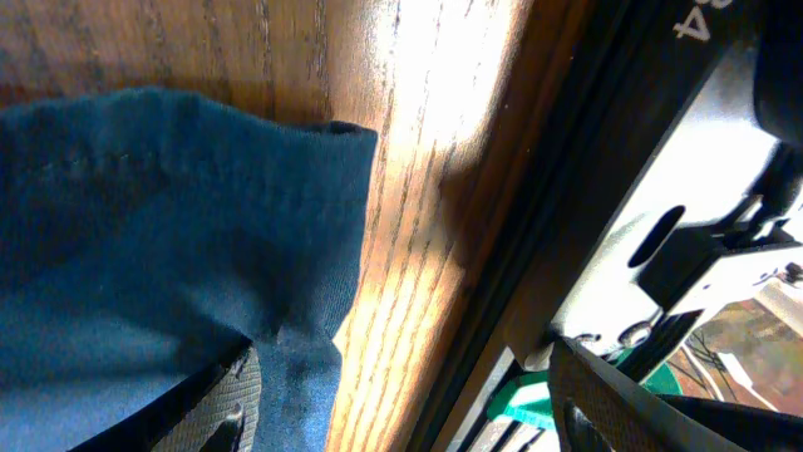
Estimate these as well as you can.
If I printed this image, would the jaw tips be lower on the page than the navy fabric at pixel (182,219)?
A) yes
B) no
A
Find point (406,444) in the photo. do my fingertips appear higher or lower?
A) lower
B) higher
B
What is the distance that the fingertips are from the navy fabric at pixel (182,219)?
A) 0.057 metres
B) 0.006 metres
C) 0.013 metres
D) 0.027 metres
A
